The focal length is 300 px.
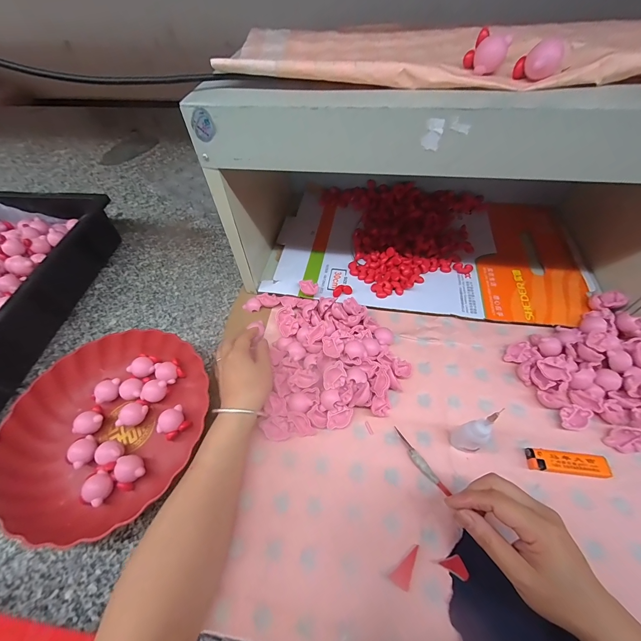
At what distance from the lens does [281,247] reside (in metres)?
0.551

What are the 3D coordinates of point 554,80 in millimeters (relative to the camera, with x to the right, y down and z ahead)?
(212, -217, 270)

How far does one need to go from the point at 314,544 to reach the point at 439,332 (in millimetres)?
315

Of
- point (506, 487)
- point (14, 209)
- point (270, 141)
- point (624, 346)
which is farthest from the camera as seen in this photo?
point (14, 209)

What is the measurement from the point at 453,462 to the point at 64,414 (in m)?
0.506

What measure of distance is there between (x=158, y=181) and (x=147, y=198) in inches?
2.41

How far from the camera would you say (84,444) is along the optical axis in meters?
0.362

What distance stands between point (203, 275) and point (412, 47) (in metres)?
0.449

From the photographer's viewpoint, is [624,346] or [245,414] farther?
[624,346]

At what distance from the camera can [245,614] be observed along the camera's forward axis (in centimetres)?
28.3

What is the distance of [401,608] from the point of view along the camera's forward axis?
278mm

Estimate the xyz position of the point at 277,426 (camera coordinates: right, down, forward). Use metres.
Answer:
(-0.053, 0.131, 0.369)

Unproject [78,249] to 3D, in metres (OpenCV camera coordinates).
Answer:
(-0.424, -0.124, 0.523)

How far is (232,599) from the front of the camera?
28.7 centimetres

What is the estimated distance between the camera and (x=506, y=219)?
0.563m

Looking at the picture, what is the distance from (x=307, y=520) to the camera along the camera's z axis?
0.323m

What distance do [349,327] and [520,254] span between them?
1.116 feet

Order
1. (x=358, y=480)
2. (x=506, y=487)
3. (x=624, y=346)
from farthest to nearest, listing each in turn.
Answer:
(x=624, y=346) → (x=358, y=480) → (x=506, y=487)

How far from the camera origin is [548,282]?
1.557 ft

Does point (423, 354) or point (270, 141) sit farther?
point (423, 354)

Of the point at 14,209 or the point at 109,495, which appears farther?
the point at 14,209

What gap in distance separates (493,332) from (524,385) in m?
0.083

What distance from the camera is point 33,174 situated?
2.522 feet
